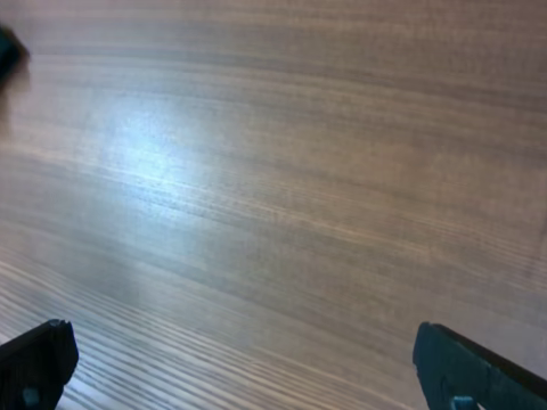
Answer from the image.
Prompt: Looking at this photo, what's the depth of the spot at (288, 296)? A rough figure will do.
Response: around 35 centimeters

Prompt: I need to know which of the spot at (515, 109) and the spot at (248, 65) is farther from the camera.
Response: the spot at (248, 65)

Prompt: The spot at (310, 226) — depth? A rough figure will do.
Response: around 35 centimeters

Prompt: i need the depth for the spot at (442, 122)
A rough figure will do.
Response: around 34 centimeters

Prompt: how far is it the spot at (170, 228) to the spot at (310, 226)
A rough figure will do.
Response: around 15 centimeters

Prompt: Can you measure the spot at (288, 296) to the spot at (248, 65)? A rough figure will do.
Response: around 24 centimeters

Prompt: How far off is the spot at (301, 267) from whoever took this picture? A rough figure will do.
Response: around 35 centimeters

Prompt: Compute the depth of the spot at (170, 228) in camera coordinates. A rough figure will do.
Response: around 38 centimeters

